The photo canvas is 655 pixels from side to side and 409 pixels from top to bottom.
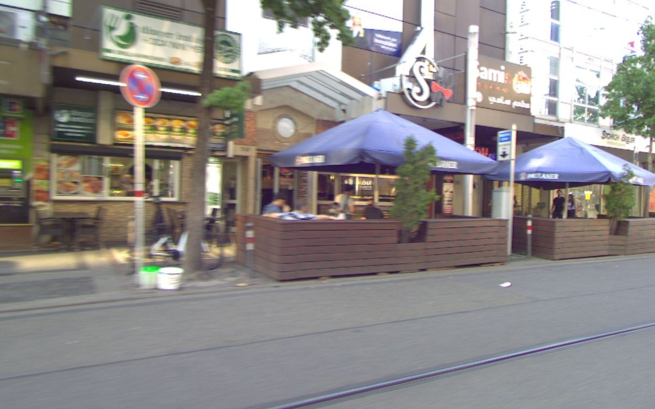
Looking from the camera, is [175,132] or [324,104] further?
[324,104]

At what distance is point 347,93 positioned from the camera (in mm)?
13441

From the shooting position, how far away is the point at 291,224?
8027 millimetres

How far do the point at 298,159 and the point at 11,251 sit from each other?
233 inches

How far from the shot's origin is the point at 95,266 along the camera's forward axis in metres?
8.10

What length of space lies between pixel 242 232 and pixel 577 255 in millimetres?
8650

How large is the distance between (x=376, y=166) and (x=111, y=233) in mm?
7464

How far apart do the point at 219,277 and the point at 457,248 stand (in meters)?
5.07

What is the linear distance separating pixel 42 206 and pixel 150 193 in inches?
90.2

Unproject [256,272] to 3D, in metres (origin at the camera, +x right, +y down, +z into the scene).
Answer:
(-1.19, 1.11, 7.95)

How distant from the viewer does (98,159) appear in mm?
11471

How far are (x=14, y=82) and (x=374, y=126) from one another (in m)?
6.72

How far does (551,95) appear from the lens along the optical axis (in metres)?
20.1

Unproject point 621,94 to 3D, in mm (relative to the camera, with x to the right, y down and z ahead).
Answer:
(10162, -3649, 16327)

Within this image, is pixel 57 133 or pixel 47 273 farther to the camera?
pixel 57 133

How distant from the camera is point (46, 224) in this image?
384 inches

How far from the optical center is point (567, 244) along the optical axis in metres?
12.2

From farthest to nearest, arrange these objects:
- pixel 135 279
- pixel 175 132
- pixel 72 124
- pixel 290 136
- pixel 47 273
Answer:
pixel 290 136 → pixel 175 132 → pixel 72 124 → pixel 47 273 → pixel 135 279

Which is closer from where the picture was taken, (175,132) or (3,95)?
(3,95)

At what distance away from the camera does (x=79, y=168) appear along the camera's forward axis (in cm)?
1124

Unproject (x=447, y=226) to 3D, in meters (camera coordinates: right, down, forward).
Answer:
(2.51, 0.43, 9.85)

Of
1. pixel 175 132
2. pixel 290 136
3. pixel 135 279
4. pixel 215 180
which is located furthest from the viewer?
pixel 290 136

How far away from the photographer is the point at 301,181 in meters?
14.3
